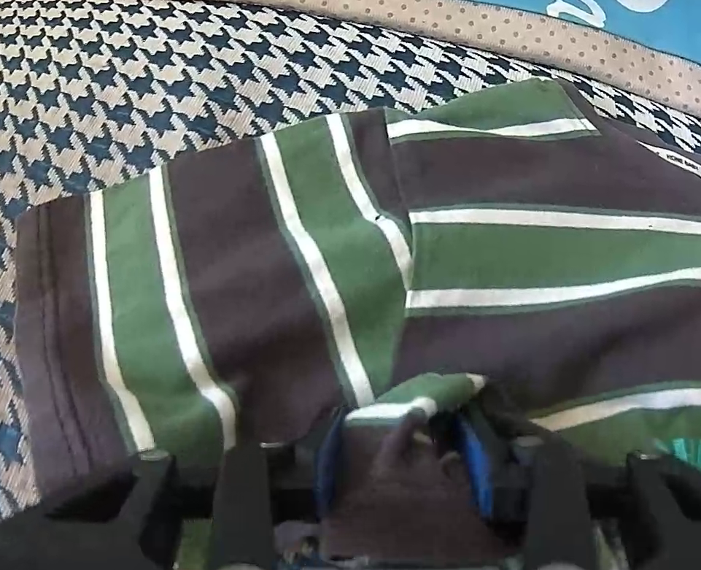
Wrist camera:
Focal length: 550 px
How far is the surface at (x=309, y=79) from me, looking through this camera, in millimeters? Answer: Roughly 257 mm.
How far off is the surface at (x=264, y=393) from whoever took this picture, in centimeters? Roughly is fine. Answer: 17 cm, roughly.
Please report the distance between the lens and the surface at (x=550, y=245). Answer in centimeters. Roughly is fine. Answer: I'd estimate 20 cm.
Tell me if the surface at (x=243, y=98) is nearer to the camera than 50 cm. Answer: yes
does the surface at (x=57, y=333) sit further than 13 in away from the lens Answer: no
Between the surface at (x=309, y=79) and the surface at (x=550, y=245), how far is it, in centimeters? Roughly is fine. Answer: I get 14 cm.
